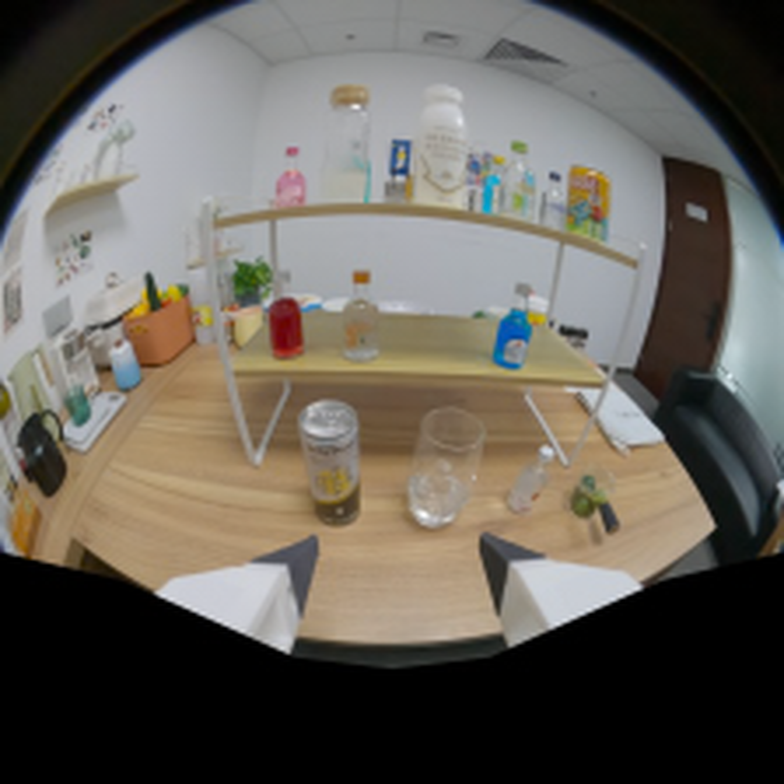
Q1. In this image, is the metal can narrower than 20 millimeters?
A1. No

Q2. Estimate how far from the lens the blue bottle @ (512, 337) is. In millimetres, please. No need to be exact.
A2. 320 millimeters

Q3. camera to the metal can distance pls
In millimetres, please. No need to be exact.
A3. 271 millimeters

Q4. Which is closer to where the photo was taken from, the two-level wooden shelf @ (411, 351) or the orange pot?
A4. The two-level wooden shelf

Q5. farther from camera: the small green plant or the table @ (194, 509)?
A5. The small green plant

